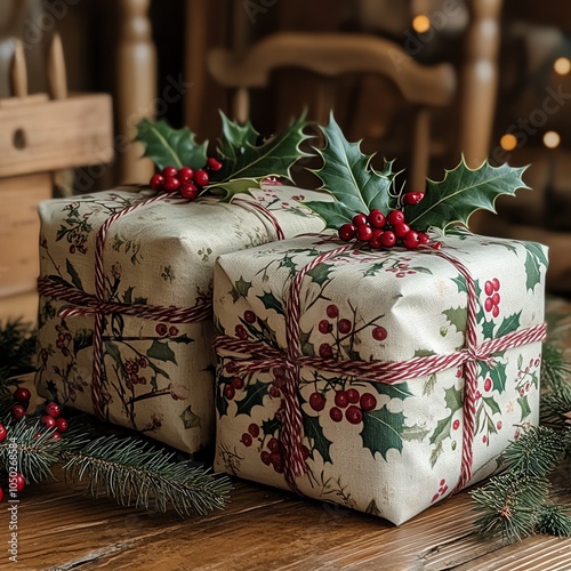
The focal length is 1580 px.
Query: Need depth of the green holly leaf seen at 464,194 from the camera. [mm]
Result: 921 mm.
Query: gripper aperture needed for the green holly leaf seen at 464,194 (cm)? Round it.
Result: 3 cm.
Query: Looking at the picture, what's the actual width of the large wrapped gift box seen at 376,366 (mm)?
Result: 154 mm.
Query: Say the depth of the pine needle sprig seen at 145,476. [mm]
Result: 888 mm.
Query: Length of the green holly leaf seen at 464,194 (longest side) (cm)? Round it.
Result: 8 cm.
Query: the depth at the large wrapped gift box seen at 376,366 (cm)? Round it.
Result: 85 cm.
